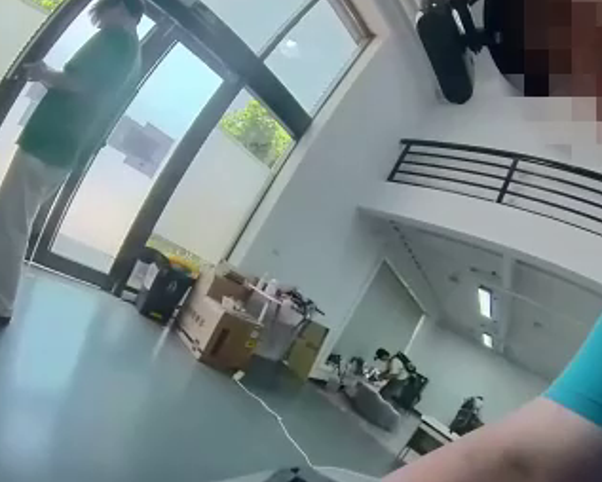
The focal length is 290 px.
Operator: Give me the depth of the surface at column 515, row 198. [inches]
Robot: Estimated at 118.8in.
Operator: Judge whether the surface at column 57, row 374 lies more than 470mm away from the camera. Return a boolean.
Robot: True
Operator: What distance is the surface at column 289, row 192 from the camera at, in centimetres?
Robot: The camera is 334.0cm from the surface at column 289, row 192.
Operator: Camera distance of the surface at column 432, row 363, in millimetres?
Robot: Somewhere near 6781mm.
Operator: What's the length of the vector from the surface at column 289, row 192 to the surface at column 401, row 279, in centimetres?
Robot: Approximately 346.3cm.
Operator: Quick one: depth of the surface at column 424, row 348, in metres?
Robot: Maybe 7.097m.
